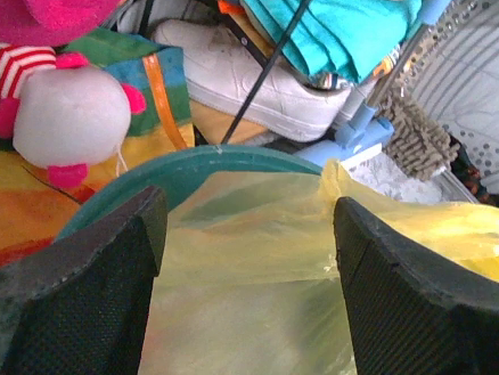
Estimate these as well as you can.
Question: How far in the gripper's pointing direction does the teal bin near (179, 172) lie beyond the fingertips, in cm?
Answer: 7.2 cm forward.

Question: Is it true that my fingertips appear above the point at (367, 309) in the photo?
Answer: Yes.

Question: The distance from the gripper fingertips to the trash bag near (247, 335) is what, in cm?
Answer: It's 4.6 cm.

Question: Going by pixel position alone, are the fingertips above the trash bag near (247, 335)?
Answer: Yes.

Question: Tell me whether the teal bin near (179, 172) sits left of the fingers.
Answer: Yes.

